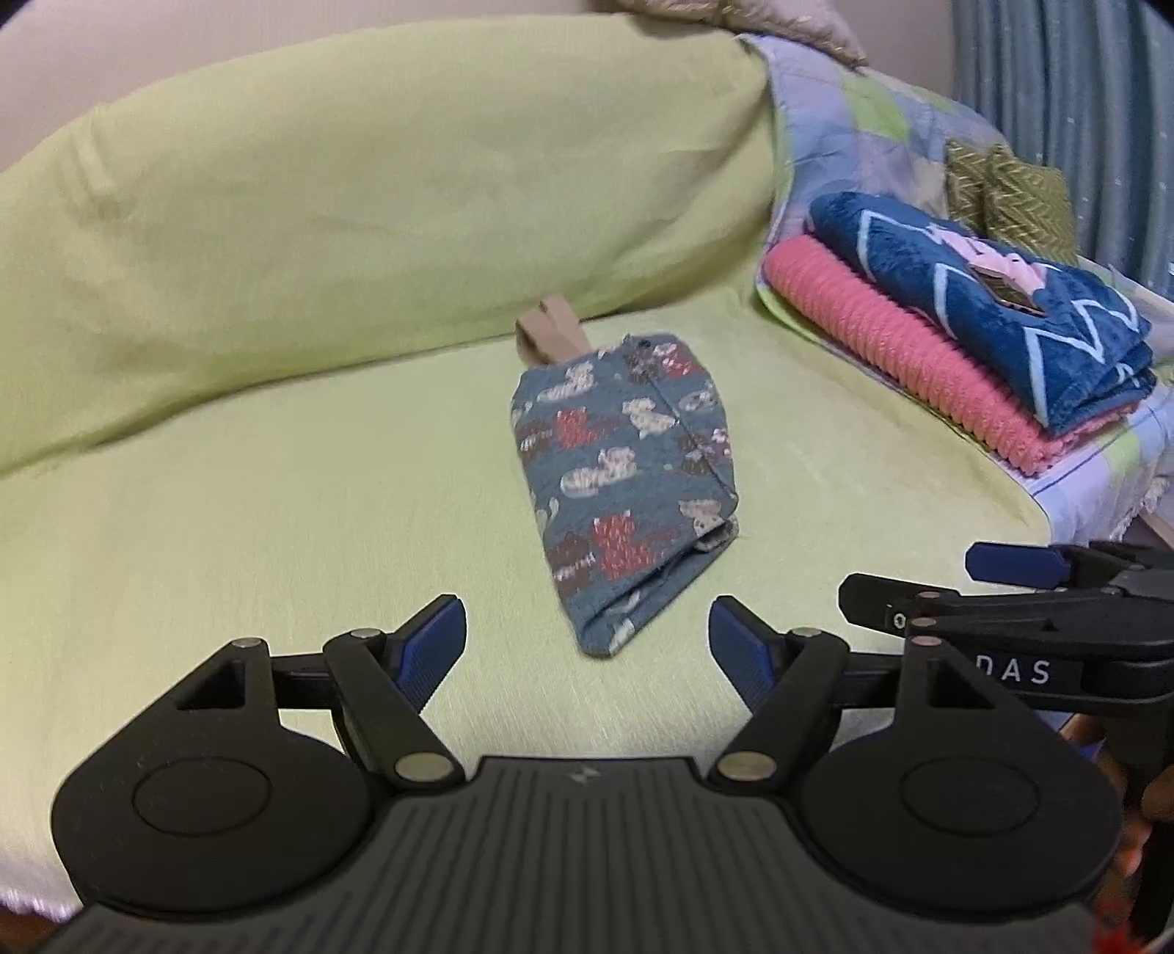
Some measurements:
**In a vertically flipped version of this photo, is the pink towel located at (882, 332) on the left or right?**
Right

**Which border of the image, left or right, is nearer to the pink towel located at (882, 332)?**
Right

